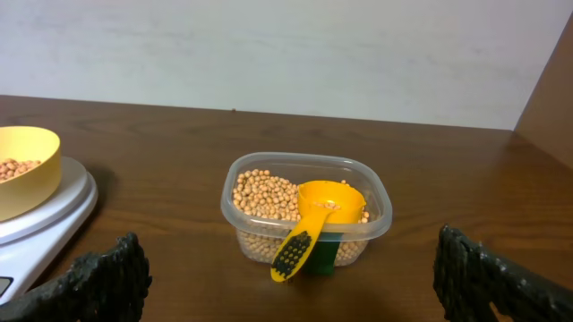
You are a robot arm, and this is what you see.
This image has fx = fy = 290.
What is the fingertip distance to the yellow scoop at x=331, y=201?
219 mm

Checking alignment with the container at x=303, y=168: does the arm go left or right?
right

Looking at this frame, how far are the fingertips from the scale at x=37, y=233?
287 mm

The pale yellow bowl at x=29, y=143 closer than 700 mm to the fingertips?
yep

Would the gripper still be short of the container at x=303, y=168 after advancing 100 mm in the direction it points?
yep

